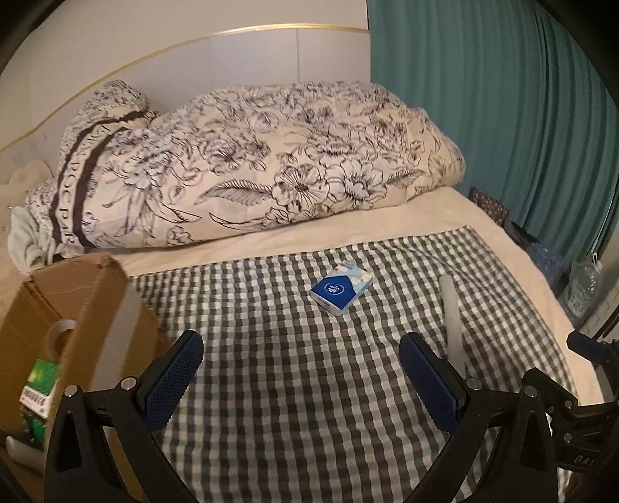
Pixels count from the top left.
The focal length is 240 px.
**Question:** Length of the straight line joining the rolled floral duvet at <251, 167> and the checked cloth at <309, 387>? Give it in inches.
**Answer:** 14.0 inches.

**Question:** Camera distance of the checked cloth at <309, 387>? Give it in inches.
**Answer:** 9.0 inches.

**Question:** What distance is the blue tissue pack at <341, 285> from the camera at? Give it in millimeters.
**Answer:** 305 millimeters.

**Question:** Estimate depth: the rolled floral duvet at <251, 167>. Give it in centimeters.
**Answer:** 39.1 centimeters.

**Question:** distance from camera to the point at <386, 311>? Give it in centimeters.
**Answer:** 29.3 centimeters.

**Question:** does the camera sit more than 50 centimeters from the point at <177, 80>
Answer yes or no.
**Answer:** Yes.

